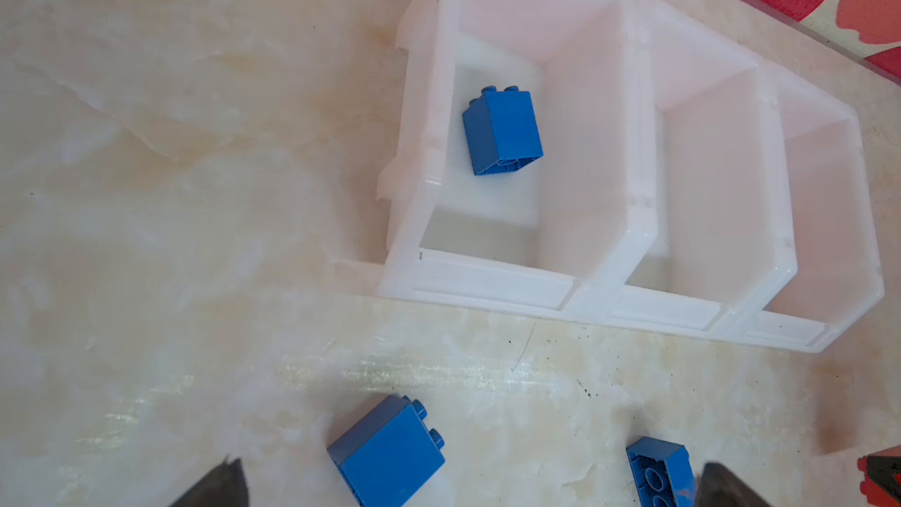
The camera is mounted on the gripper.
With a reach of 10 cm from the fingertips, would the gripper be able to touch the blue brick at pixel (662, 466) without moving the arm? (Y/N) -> N
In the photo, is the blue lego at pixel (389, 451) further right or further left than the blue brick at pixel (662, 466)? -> left
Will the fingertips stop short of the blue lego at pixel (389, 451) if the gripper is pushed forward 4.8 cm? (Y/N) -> Y
